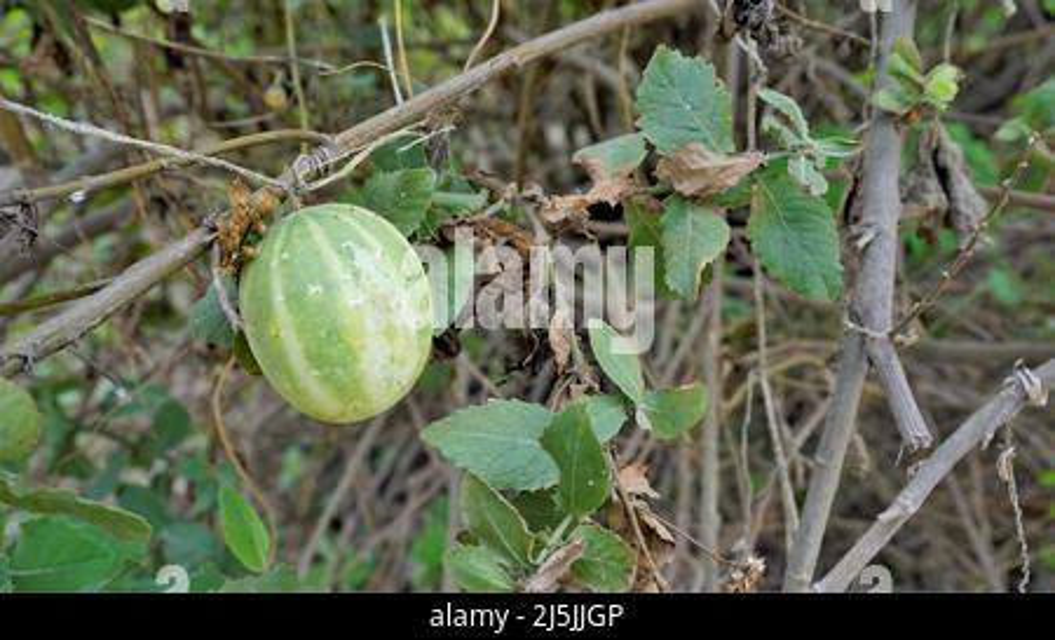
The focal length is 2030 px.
For the green leaf at (498, 444), the width is 2 centimeters.
The longest visible dimension of the thin twig at (969, 244) is 7 centimeters.
In the real scene, the green leaf at (498, 444) and the green striped fruit at (338, 312) are separated by 6 centimeters, point to point.
The physical width of the green striped fruit at (338, 312) comes out to 5 centimeters.
